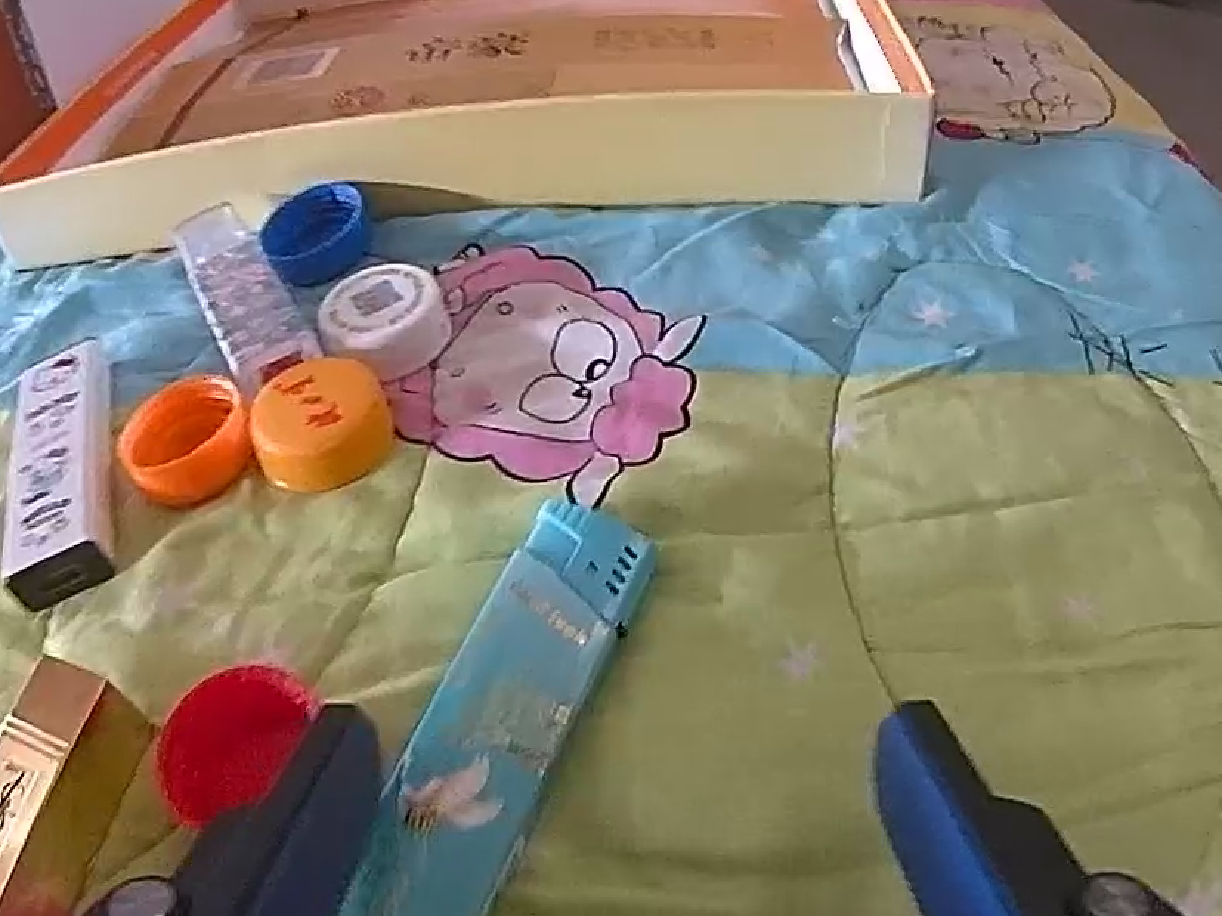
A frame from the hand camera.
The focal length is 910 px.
Suppose a straight sweep across the picture passes the white cap seen at <384, 321> and then the orange cap seen at <185, 446>. Does it end on the left or right side?
[A] left [B] right

A

If you kept only the pixel columns with index below width / 2, would the white cap seen at <384, 321> still be visible?
[A] no [B] yes

B

Once the picture is rotated 180 degrees, which would have the smaller top-origin y pixel value, the blue cap seen at <318, 232> or the orange cap seen at <185, 446>?
[A] the blue cap [B] the orange cap

B

Suppose a half-photo thumbnail must exclude the blue cap seen at <318, 232>. Which half, right or left, should it show?
[A] left [B] right

B

